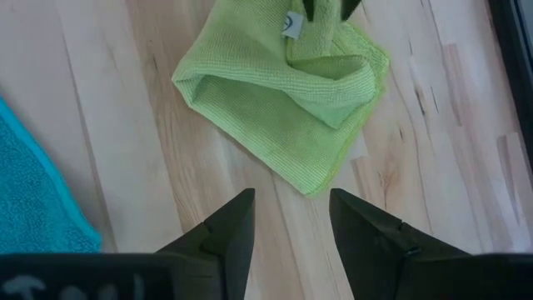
wrist cam up-down from the gripper axis to the towel at (45, 226)	down: 4.6 cm
the towel at (45, 226) approach depth from fingertips	4.3 cm
fingers to the small white label forward along the gripper's pointing direction	15.3 cm
